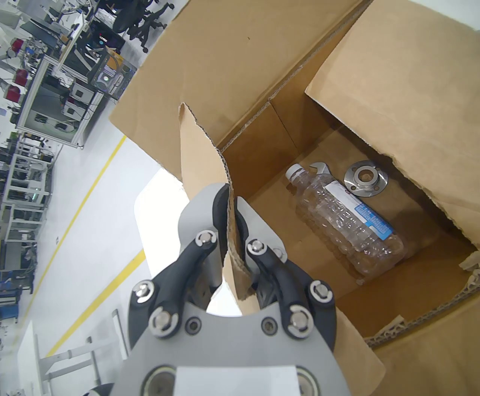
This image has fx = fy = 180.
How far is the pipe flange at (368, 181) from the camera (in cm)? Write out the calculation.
Real span ≈ 5.6 cm
Endpoints: (349, 167), (380, 191)
Apparent span = √((380 - 349)² + (191 - 167)²) = 39 px
Depth = focal length · real span / apparent span = 180 · 5.6 / 39 = 25.8 cm
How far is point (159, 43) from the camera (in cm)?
18.4
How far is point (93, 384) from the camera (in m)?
1.60
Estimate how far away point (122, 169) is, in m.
1.99
